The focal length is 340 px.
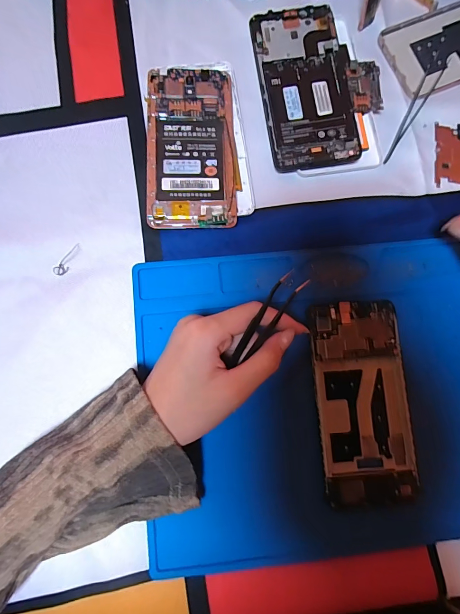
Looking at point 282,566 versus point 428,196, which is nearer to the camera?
point 282,566

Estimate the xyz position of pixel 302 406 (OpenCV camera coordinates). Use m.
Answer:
(0.058, 0.079, 0.266)

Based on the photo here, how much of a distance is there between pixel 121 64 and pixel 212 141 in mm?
113

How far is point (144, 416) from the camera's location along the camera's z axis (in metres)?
0.20

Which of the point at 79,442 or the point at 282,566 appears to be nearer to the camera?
the point at 79,442

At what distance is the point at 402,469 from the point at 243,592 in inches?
5.80

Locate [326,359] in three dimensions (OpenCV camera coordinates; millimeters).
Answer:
(75, 41, 261)

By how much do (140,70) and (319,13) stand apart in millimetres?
167

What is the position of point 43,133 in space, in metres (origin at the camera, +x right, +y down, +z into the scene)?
(-0.160, -0.149, 0.288)

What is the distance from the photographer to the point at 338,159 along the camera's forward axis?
280 millimetres

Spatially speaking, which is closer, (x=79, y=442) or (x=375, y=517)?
(x=79, y=442)

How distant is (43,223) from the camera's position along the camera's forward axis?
0.27 m

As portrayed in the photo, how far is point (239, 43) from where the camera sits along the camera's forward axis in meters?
0.30

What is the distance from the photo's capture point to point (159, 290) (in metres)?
0.27

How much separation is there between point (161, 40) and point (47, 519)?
0.38 meters

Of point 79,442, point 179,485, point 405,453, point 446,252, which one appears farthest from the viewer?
point 446,252

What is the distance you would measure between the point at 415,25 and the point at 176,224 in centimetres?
29.4

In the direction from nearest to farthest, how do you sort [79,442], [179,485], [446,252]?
[79,442] → [179,485] → [446,252]

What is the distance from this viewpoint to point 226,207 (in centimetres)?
27.1

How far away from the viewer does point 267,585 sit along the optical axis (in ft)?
0.81

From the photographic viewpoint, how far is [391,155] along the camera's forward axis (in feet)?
0.96

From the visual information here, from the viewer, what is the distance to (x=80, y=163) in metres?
0.29

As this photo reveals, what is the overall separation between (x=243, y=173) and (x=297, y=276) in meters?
0.10
